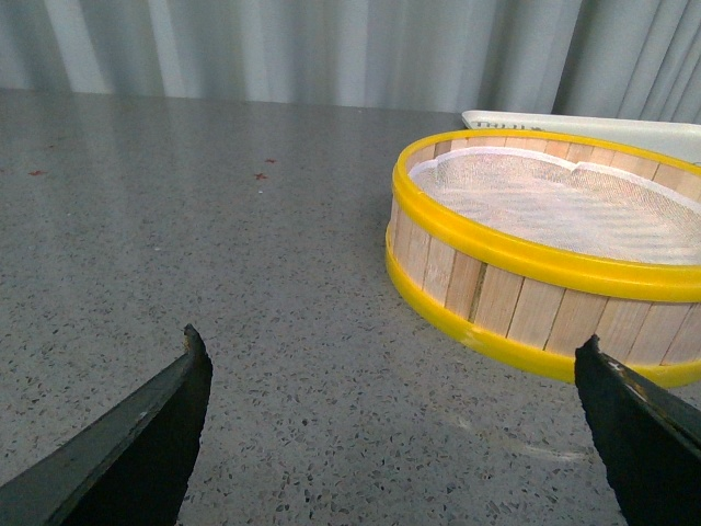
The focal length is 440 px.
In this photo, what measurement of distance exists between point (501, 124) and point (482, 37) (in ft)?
0.458

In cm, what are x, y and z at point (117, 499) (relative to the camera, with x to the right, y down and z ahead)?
(-3.6, 3.5, 6.7)

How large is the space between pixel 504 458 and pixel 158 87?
0.765 metres

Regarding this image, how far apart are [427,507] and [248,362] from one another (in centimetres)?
10.4

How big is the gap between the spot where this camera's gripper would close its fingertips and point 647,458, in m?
0.052

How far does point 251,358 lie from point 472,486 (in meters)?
0.114

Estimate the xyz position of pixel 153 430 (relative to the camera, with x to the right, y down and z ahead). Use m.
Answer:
(-0.034, 0.028, 0.075)

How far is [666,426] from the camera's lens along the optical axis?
74 millimetres

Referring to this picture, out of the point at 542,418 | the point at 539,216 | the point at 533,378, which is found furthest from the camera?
the point at 539,216

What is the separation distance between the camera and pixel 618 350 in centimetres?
19.7

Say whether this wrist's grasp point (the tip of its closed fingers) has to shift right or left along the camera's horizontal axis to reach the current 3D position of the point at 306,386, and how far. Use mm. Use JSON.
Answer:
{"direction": "left", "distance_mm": 29}

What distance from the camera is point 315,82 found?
0.718 metres

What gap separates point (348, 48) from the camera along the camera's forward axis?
2.204ft

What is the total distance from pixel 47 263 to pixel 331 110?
1.689ft

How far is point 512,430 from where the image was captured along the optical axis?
18.6 cm

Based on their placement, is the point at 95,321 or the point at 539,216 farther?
the point at 539,216

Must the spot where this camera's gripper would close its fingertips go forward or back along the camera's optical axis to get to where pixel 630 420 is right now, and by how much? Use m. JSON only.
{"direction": "back", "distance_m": 0.020}

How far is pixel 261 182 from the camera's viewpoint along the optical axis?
0.414 meters

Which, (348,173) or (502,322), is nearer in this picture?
(502,322)

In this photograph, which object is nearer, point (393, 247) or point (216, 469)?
point (216, 469)

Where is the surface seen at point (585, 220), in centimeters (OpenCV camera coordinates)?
(16.5, -3.4, 30.5)

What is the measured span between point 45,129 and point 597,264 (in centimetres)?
61.6

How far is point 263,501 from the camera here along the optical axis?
0.154m

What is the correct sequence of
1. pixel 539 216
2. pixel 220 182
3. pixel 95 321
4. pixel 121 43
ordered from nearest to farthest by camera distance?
pixel 95 321, pixel 539 216, pixel 220 182, pixel 121 43

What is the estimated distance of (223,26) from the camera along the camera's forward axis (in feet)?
2.208

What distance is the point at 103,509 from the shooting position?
0.208 ft

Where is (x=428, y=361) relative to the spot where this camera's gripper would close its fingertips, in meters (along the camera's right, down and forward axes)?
(0.031, 0.025, 0.118)
